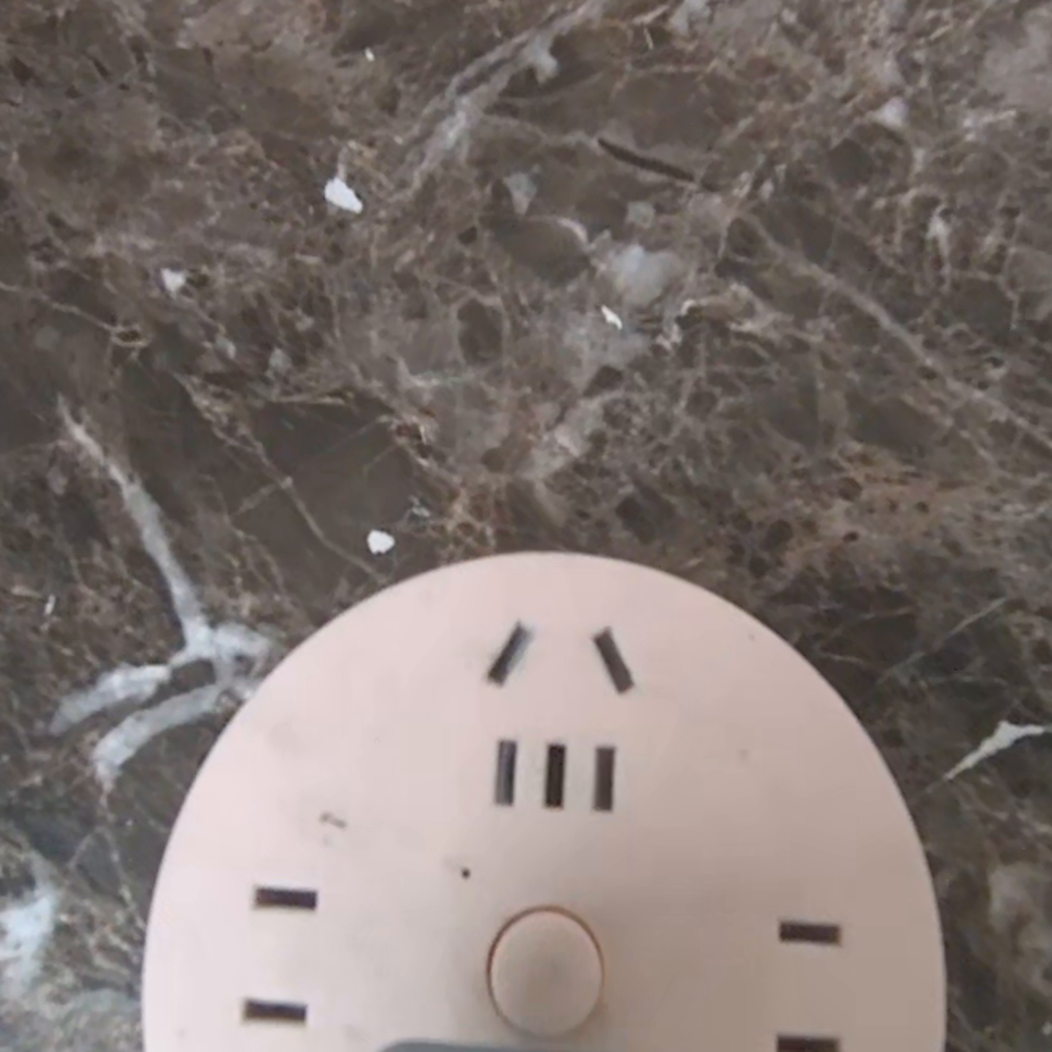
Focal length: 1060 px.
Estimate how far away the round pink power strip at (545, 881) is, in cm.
13.5
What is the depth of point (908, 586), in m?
0.17
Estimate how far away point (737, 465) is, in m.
0.17
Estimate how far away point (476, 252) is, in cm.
17.9
